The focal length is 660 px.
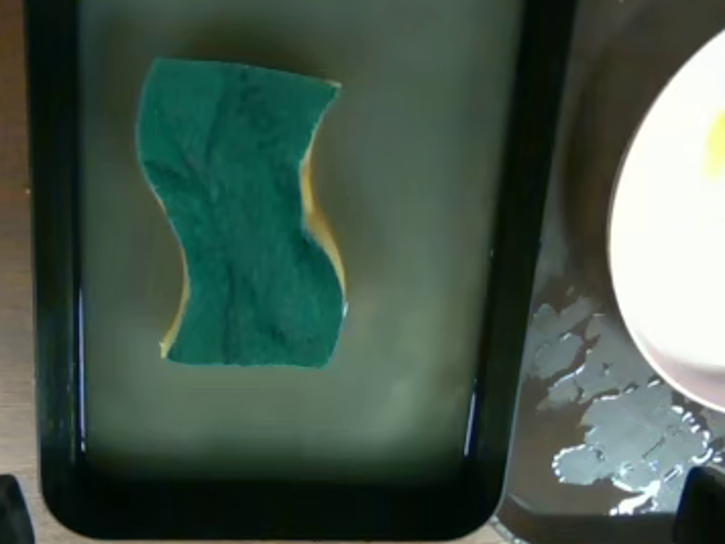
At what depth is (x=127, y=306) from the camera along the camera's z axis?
278 millimetres

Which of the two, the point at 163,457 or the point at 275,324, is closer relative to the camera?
the point at 275,324

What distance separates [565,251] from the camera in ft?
0.976

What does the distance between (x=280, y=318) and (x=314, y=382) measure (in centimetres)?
4.8

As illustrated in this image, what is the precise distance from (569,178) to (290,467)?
18.1 cm

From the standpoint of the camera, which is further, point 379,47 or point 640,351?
point 640,351

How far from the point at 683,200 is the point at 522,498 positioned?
6.29 inches

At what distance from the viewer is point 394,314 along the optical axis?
0.293 metres

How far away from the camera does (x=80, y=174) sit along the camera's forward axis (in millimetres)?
264

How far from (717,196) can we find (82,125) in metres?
0.274

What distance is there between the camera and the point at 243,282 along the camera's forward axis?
0.841 ft

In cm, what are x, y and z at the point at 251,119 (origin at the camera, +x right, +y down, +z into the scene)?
(-4.0, -5.5, 24.0)

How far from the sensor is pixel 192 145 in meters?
0.242

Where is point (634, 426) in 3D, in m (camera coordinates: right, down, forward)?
(0.132, 0.075, 0.322)

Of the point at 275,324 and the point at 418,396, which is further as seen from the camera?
the point at 418,396

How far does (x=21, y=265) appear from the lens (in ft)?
0.898

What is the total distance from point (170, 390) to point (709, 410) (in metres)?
0.258

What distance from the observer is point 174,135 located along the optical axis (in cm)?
24.0

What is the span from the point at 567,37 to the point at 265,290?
5.84 inches

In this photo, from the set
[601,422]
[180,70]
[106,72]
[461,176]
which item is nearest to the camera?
[180,70]

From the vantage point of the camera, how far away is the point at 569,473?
32.4 centimetres

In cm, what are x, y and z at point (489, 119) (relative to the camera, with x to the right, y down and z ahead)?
(5.3, -6.4, 27.9)

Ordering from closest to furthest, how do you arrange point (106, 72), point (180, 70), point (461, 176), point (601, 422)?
point (180, 70) < point (106, 72) < point (461, 176) < point (601, 422)
